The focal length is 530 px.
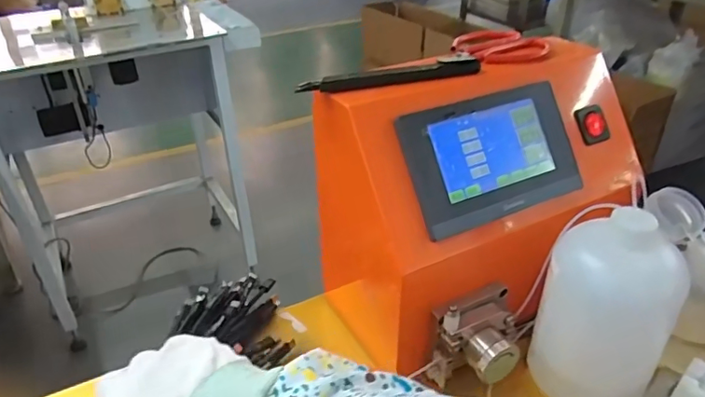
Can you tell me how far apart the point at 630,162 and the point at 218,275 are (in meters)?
1.336

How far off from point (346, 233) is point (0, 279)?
1.492 meters

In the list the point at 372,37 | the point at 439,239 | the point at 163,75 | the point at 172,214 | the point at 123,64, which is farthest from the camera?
the point at 372,37

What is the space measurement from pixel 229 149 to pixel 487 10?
1596mm

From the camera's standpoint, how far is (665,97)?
170.7 cm

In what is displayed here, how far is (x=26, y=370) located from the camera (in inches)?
61.02

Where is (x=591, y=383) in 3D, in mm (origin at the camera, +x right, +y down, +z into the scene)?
(159, 123, 353)

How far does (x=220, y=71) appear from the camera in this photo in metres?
1.209

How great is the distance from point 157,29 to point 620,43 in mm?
1689

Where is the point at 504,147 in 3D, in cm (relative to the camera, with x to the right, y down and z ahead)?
(10.8, -3.6, 37.5)

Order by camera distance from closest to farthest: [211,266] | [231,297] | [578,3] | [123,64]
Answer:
[231,297], [123,64], [211,266], [578,3]

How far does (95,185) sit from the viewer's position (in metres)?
2.255

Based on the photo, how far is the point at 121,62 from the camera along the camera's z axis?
118.0 cm

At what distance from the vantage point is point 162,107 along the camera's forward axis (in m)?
1.430

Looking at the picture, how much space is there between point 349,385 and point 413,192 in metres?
0.133

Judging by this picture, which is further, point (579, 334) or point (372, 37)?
point (372, 37)

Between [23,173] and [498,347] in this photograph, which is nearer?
[498,347]

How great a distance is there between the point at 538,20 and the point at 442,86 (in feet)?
7.522

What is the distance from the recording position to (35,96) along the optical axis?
1.236 m

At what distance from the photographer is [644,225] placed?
12.56 inches

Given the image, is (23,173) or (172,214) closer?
(23,173)

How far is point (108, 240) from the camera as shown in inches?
67.62

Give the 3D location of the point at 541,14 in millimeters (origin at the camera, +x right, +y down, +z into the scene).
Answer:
(846, -825, 2372)
